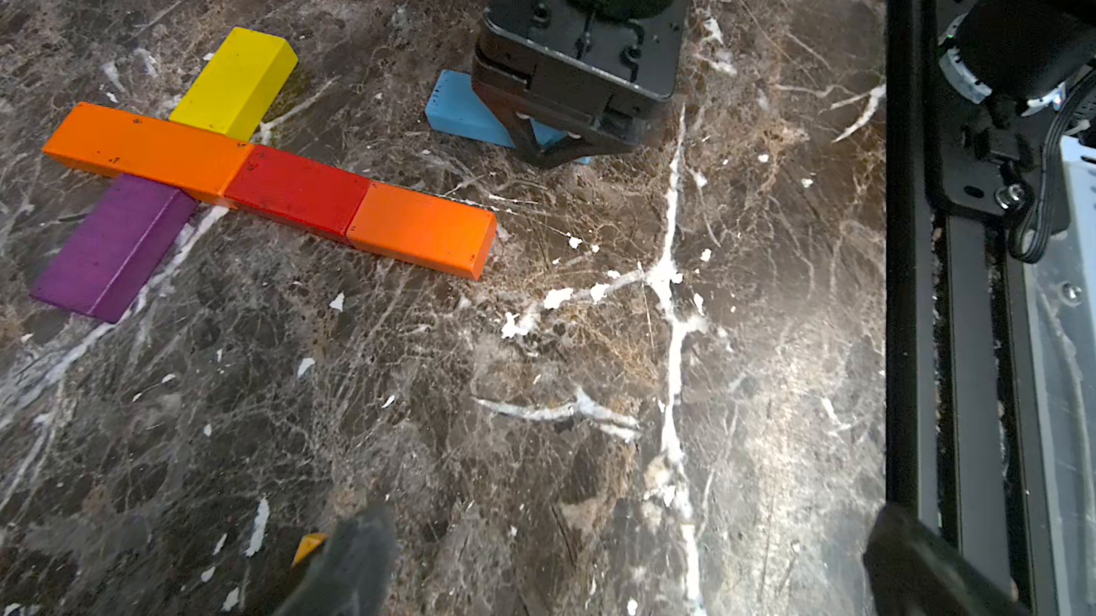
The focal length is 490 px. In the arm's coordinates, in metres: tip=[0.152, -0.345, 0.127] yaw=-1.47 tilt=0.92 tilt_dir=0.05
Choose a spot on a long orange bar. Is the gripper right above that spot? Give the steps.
Long orange bar: at (104, 141)
Where the gripper would land: (602, 517)
Gap right in the image ≈ -0.237 m
Gap up in the image ≈ 0.150 m
Image right, in the arm's axes = (cos(yaw), sin(yaw)) = (cos(-1.47), sin(-1.47)) = (0.101, -0.995)
Image up, in the arm's axes = (-sin(yaw), cos(yaw)) = (0.995, 0.101)
Move = gap right * image right + gap up * image up = -0.237 * (0.101, -0.995) + 0.150 * (0.995, 0.101) = (0.125, 0.251) m
New position = tip + move = (0.152, -0.345) + (0.125, 0.251) = (0.277, -0.094) m
Length of the move = sqrt(0.125^2 + 0.251^2) = 0.280 m
Lined up (within 0.02 m)? 0.280 >= 0.02, so no
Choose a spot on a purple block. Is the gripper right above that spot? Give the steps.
Purple block: at (108, 258)
Where the gripper would land: (602, 517)
Gap right in the image ≈ -0.214 m
Gap up in the image ≈ 0.094 m
Image right, in the arm's axes = (cos(yaw), sin(yaw)) = (cos(-1.47), sin(-1.47)) = (0.101, -0.995)
Image up, in the arm's axes = (-sin(yaw), cos(yaw)) = (0.995, 0.101)
Move = gap right * image right + gap up * image up = -0.214 * (0.101, -0.995) + 0.094 * (0.995, 0.101) = (0.072, 0.222) m
New position = tip + move = (0.152, -0.345) + (0.072, 0.222) = (0.224, -0.123) m
Length of the move = sqrt(0.072^2 + 0.222^2) = 0.233 m
Lined up (within 0.02 m)? 0.233 >= 0.02, so no
